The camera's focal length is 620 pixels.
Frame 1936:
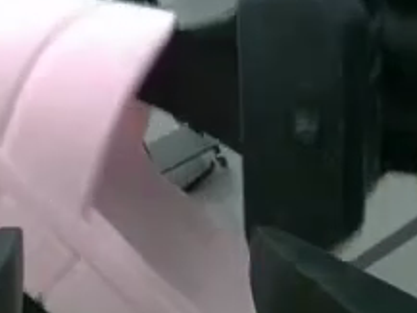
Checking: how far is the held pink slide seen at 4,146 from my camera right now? 14.0cm.
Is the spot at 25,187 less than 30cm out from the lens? Yes.
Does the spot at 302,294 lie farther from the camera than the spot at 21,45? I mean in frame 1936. No.
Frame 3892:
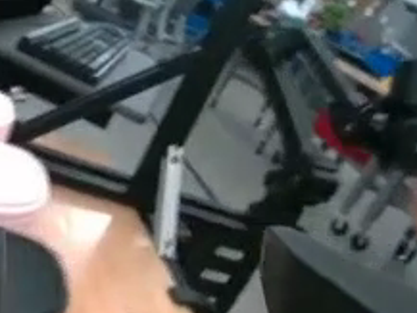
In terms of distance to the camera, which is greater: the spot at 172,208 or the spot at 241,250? The spot at 241,250.
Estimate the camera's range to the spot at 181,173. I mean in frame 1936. 307.1cm.
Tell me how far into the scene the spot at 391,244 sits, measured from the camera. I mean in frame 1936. 231.1cm.
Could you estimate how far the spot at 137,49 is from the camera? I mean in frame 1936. 15.4cm.
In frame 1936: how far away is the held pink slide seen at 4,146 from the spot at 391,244 228.9cm.
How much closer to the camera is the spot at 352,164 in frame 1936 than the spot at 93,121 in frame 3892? 96.1cm.
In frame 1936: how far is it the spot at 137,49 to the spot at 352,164 6.1cm.
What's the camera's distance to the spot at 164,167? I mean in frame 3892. 85.8cm.
